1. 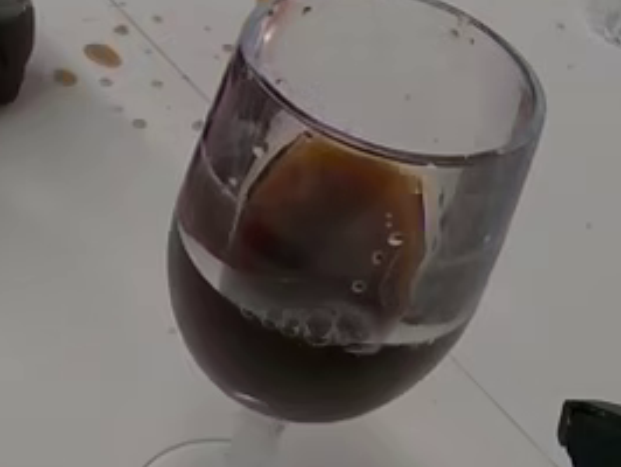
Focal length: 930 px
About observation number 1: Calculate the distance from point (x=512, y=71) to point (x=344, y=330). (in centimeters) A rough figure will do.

The 3D distance between point (x=512, y=71) and point (x=344, y=330) comes to 6 cm.

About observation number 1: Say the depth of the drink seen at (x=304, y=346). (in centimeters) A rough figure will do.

The depth of the drink seen at (x=304, y=346) is 18 cm.

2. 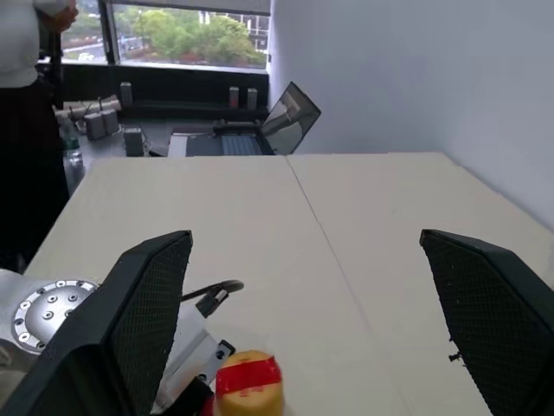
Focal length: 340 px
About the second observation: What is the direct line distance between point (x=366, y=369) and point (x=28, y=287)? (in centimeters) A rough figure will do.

The straight-line distance between point (x=366, y=369) and point (x=28, y=287) is 30 cm.

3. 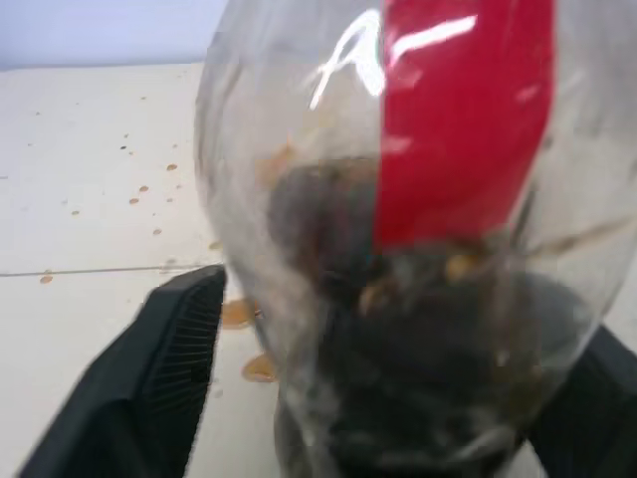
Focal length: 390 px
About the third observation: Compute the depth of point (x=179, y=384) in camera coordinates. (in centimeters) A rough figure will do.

The image puts point (x=179, y=384) at a depth of 7 cm.

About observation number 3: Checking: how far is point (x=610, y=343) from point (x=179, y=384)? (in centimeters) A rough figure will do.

The direct distance between point (x=610, y=343) and point (x=179, y=384) works out to 8 cm.

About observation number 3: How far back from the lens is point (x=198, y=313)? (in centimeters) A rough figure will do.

The image puts point (x=198, y=313) at a depth of 8 cm.

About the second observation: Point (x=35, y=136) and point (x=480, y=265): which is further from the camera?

Between point (x=480, y=265) and point (x=35, y=136), the one that lies farther from the camera is point (x=35, y=136).

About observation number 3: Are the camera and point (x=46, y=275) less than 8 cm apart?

No

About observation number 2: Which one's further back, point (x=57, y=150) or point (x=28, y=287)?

Of point (x=57, y=150) and point (x=28, y=287), the one with the larger depth is point (x=57, y=150).

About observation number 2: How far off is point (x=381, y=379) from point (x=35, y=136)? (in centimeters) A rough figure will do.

A straight line from point (x=35, y=136) to point (x=381, y=379) would be 95 cm long.

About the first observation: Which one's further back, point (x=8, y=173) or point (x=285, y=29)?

Of point (x=8, y=173) and point (x=285, y=29), the one farther from the camera is point (x=8, y=173).

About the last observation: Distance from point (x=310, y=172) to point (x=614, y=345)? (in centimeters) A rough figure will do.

Straight-line distance, point (x=614, y=345) to point (x=310, y=172): 11 cm.

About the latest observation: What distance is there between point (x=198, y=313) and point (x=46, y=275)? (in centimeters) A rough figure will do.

The vector from point (x=198, y=313) to point (x=46, y=275) has a length of 16 cm.

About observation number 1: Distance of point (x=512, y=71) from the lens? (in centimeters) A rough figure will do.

Point (x=512, y=71) sits 19 cm from the camera.

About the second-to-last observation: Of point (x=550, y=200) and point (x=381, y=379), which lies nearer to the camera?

Looking at point (x=550, y=200) and point (x=381, y=379), what sits nearer the lens is point (x=381, y=379).

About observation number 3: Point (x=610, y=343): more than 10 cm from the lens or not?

No

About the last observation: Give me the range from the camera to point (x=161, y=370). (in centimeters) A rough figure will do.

The range from the camera to point (x=161, y=370) is 7 cm.

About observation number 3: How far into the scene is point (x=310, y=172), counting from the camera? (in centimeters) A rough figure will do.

Point (x=310, y=172) lies at roughly 16 cm from the camera.

